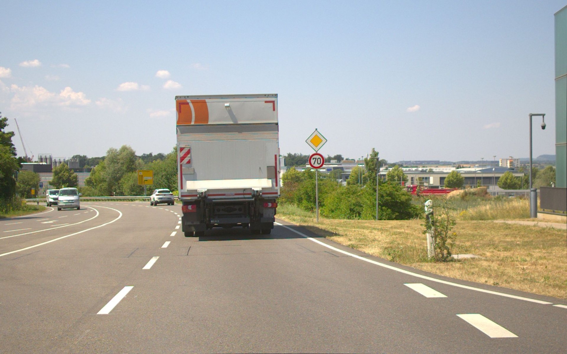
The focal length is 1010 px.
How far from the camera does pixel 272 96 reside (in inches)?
972

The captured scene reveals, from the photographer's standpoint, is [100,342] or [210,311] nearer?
[100,342]

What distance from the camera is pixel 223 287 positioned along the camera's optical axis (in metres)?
13.3

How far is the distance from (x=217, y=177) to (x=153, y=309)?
13558 millimetres

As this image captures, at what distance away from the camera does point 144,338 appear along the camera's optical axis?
29.5 ft

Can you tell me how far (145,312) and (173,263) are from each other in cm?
671

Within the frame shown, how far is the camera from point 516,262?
54.7 ft

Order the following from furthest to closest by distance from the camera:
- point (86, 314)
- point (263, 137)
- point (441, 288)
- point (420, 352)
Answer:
1. point (263, 137)
2. point (441, 288)
3. point (86, 314)
4. point (420, 352)

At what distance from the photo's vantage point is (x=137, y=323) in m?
9.94

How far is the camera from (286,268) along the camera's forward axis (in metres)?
16.1

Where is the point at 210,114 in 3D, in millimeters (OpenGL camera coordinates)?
(-1722, 1433, -24542)

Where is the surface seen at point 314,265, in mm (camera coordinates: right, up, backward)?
(541, -1508, -16749)

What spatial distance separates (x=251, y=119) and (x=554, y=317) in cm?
1509

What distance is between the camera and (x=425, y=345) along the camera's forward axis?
8.74m

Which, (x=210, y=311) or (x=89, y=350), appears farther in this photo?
(x=210, y=311)

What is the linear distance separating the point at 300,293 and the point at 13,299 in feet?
11.3

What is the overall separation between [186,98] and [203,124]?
744 mm

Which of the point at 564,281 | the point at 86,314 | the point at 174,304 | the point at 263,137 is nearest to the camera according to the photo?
the point at 86,314

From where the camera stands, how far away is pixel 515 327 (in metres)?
9.75

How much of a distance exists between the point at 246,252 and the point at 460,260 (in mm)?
4557

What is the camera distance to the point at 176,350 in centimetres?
852

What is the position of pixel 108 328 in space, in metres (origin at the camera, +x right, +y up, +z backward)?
(-1.64, -1.47, -9.63)

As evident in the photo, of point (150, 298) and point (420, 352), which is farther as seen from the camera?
point (150, 298)
